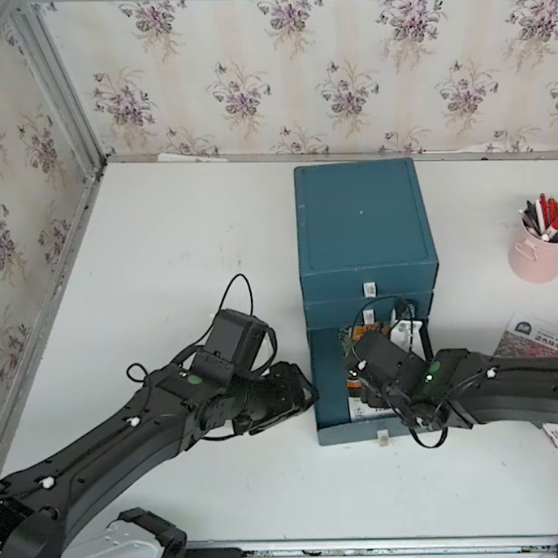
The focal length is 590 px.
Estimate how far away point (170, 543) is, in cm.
64.2
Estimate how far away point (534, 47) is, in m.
1.090
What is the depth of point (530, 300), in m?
1.018
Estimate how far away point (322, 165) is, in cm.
90.1
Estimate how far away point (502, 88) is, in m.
1.160
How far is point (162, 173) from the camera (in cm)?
122.2
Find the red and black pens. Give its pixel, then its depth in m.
(543, 216), 1.001 m
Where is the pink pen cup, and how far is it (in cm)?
(537, 260), 97.3 cm
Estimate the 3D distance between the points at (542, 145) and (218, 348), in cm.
85.6
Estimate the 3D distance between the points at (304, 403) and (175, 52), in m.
0.676
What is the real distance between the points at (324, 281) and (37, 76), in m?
0.670
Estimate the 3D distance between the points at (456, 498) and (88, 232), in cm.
79.3
